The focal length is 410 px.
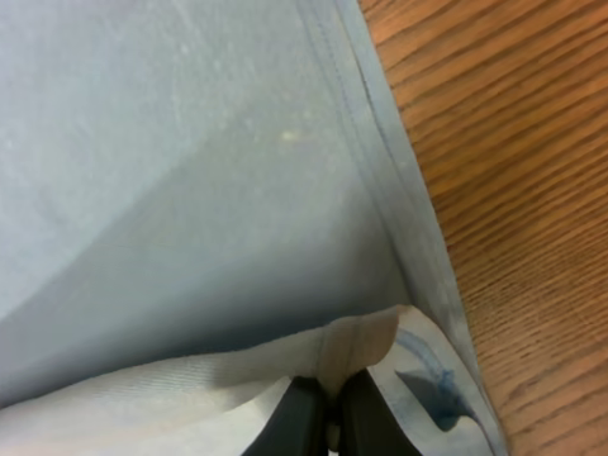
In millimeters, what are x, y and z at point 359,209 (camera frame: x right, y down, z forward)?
(24, -8, 178)

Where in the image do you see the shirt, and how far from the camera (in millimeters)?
[160,152], 189 millimeters

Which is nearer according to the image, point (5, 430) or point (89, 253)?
point (89, 253)

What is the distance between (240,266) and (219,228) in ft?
0.065

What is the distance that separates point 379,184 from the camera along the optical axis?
0.174 metres

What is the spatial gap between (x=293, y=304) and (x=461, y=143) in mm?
103

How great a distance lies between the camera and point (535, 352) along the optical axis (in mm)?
177

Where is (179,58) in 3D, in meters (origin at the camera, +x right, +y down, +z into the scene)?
(-0.053, -0.073, 0.179)

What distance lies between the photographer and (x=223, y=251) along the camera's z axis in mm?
193

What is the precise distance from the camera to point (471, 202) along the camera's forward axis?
169 mm

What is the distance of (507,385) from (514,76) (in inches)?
5.33

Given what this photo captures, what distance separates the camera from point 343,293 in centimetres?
18.7

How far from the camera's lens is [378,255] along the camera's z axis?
18.1 cm

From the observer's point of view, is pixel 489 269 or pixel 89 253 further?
pixel 89 253

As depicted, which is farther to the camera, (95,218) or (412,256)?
(95,218)

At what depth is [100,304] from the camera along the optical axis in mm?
211

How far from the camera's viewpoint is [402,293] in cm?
18.2

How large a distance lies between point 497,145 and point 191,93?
13.1 cm
